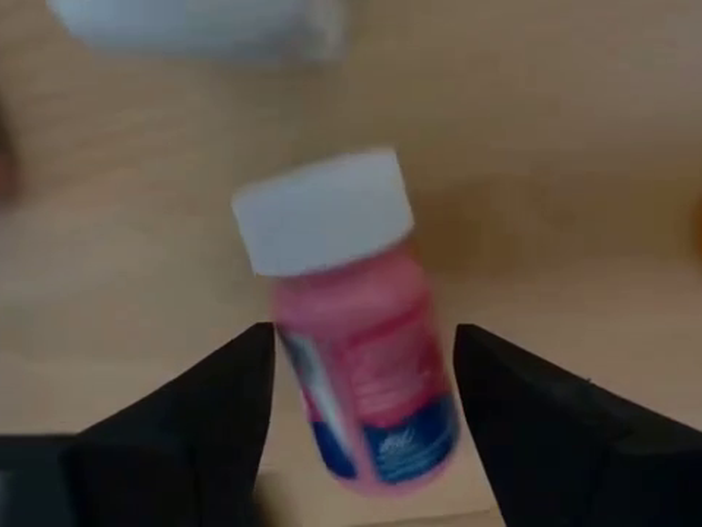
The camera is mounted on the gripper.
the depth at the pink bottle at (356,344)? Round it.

Maybe 4 inches.

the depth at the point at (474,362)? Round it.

Maybe 4 inches.

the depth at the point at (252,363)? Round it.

Maybe 3 inches.

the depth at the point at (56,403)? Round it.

Maybe 6 inches.

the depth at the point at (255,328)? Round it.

Maybe 4 inches.

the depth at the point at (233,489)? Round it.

Maybe 3 inches.

